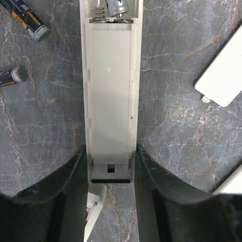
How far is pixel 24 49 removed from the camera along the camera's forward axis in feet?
0.433

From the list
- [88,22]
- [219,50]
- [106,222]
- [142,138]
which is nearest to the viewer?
[88,22]

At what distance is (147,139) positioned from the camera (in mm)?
148

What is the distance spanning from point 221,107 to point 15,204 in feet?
0.419

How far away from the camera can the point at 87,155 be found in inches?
4.89

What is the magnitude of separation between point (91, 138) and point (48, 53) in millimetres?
59

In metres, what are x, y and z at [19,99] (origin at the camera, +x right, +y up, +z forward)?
(-0.068, 0.015, 0.145)

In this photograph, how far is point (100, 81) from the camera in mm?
110

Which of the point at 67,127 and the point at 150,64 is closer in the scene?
the point at 150,64

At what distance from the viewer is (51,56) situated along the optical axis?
0.132 meters

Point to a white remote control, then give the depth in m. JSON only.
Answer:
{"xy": [111, 91], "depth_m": 0.112}

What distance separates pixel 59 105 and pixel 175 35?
0.083 metres

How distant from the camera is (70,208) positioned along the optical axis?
8.0 centimetres

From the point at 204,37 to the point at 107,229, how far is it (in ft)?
0.536

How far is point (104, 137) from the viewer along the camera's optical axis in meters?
0.123

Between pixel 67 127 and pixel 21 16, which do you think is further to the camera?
pixel 67 127

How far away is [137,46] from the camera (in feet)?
0.345

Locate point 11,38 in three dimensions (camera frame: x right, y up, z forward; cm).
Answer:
(-6.7, 5.0, 13.0)
